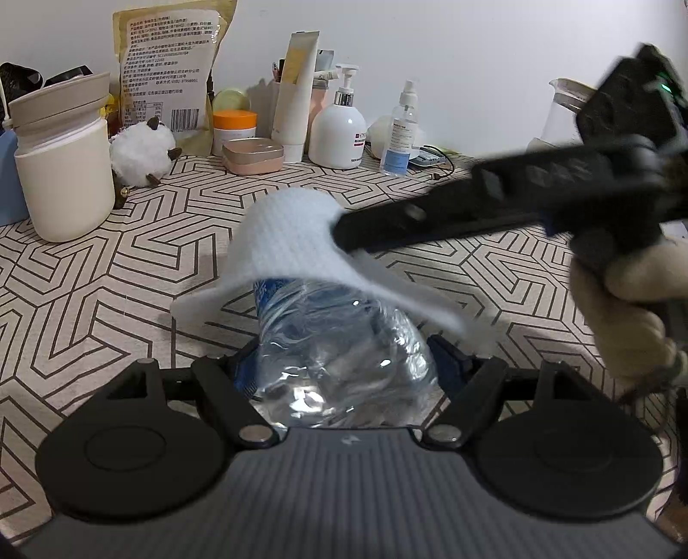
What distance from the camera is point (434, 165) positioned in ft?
1.627

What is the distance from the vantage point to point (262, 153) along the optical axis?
34.6 centimetres

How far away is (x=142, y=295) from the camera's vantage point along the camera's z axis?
0.172 m

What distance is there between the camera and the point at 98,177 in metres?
0.200

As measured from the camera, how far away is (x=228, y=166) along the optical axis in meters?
0.348

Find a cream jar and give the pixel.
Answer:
(65,163)

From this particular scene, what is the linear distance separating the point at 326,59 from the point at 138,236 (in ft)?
1.139

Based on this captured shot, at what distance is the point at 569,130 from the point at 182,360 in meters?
0.561

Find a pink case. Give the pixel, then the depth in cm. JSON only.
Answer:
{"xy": [253, 155], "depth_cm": 34.0}

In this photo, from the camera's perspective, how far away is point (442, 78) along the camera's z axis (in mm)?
535

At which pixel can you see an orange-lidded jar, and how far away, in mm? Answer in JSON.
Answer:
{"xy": [234, 124], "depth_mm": 375}

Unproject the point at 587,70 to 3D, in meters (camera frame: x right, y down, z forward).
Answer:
(0.614, -0.505, 0.530)

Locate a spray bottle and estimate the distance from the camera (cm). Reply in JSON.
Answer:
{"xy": [400, 133], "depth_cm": 39.1}

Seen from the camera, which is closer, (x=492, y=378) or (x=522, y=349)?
(x=492, y=378)

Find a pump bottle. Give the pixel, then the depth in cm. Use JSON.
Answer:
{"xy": [338, 130], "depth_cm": 38.2}

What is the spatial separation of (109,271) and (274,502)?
215 mm

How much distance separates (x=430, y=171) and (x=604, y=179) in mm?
419

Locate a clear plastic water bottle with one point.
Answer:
(340, 370)

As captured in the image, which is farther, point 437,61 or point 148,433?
point 437,61

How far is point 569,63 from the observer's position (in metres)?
0.524

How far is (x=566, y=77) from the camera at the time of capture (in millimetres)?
548

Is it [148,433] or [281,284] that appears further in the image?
[281,284]

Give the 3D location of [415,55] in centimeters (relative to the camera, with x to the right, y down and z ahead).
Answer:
(12.7, -39.8, 49.9)
